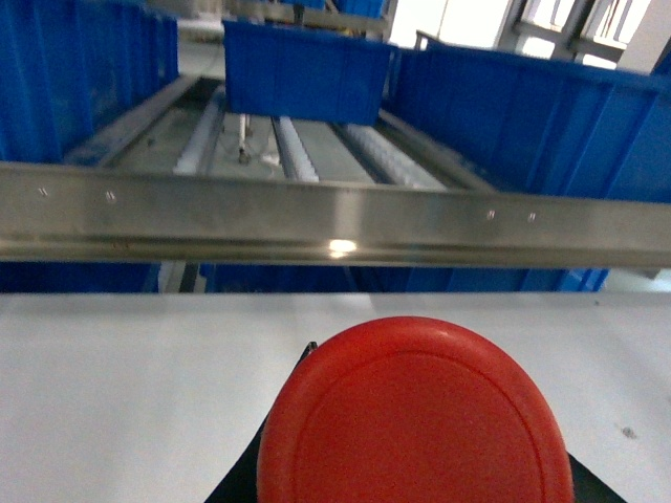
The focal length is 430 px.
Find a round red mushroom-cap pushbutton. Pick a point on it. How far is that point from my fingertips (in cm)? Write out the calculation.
Where the fingertips would meet: pixel (383, 356), depth: about 10.0 cm
Round red mushroom-cap pushbutton: pixel (409, 409), depth: about 6.8 cm
Forward = object depth - fingertip depth = 6.8 - 10.0 = -3.2 cm
Right of the fingertips: about 0.1 cm
Down from the fingertips: about 0.1 cm
Total distance = sqrt(forward^2 + right^2 + down^2) = sqrt((-3.2)^2 + 0.1^2 + 0.1^2) = 3.2 cm
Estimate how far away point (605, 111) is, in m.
0.491
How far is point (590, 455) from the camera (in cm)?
43.9
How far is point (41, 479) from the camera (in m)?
0.333
